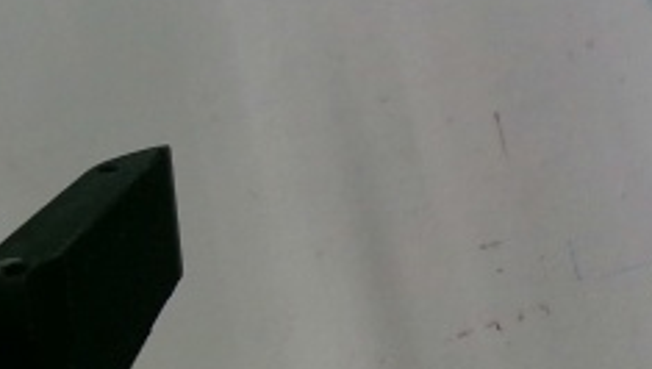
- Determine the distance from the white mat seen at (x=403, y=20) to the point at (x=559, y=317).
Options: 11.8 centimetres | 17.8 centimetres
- 11.8 centimetres
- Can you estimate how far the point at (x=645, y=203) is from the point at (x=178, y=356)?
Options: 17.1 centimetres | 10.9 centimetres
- 17.1 centimetres
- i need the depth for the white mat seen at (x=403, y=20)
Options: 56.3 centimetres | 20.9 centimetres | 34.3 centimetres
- 20.9 centimetres
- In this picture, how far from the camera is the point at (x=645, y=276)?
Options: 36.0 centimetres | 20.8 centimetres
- 20.8 centimetres
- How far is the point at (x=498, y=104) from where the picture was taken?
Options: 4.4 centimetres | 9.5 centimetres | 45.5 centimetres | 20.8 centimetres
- 20.8 centimetres
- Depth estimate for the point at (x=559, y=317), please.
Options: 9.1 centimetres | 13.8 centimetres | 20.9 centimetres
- 20.9 centimetres
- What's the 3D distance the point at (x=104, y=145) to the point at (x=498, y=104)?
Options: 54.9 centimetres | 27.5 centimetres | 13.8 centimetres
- 13.8 centimetres
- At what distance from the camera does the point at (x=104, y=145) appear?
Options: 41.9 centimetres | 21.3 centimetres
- 21.3 centimetres
